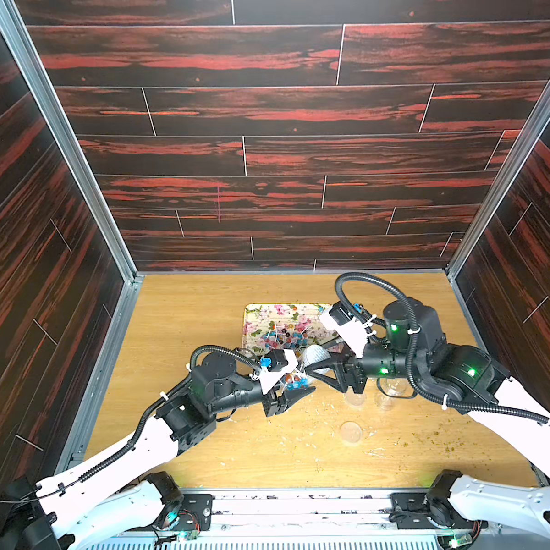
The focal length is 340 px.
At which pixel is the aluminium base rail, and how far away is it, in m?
(261, 519), 0.751 m
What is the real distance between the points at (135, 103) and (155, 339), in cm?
63.4
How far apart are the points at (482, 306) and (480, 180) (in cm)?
39.0
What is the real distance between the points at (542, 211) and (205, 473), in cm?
104.9
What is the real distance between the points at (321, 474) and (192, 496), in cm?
30.5
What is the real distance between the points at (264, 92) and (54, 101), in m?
0.501
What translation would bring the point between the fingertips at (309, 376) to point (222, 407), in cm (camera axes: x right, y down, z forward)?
-16.0, 3.7, -7.5
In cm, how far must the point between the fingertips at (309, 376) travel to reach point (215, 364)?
20.7
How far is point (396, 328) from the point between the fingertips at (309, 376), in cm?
25.1
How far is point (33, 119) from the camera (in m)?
0.787
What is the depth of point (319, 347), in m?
0.624
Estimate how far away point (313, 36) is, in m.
0.702
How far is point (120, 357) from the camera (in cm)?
101.5
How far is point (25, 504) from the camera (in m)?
0.425
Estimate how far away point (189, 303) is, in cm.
113.7
